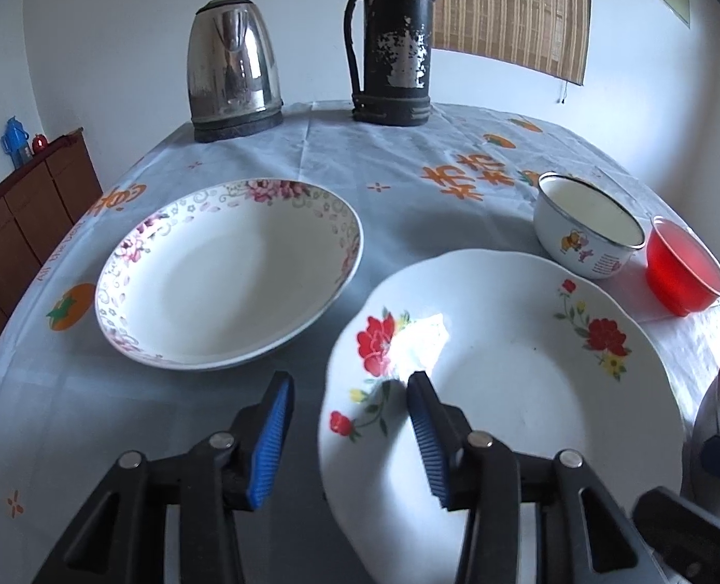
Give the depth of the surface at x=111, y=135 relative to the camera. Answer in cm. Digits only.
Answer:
143
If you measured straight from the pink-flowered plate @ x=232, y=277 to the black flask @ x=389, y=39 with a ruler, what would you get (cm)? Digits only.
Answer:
41
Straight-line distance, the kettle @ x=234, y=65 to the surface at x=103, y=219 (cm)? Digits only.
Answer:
30
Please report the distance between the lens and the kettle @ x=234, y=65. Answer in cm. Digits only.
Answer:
36
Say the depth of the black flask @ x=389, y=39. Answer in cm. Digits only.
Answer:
35
